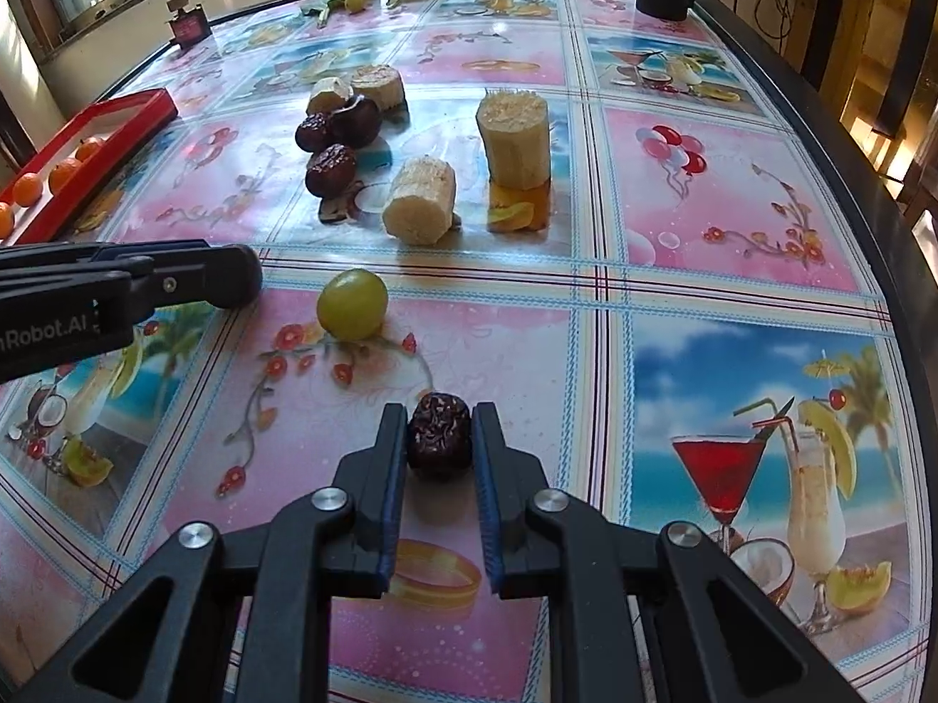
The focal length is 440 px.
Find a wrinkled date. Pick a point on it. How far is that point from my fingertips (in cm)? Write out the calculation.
Where the fingertips would meet: pixel (439, 428), depth: about 12.9 cm
Wrinkled date: pixel (442, 422), depth: about 11.4 cm
Ahead = object depth - fingertip depth = 11.4 - 12.9 = -1.5 cm
Right of the fingertips: about 0.1 cm
Down from the fingertips: about -0.6 cm
Distance = sqrt(ahead^2 + right^2 + down^2) = sqrt((-1.5)^2 + 0.1^2 + (-0.6)^2) = 1.6 cm
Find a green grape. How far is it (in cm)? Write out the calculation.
Position in the image: (352, 303)
Edges: (352, 269), (352, 340)
Apparent span = 340 - 269 = 71 px
Real span: about 2.3 cm
Depth = focal length * real span / apparent span = 440 * 2.3 / 71 = 14.3 cm
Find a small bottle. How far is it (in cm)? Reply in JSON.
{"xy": [189, 23], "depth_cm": 46.0}
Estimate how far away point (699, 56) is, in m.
0.260
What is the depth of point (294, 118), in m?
0.252
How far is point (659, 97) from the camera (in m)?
0.221
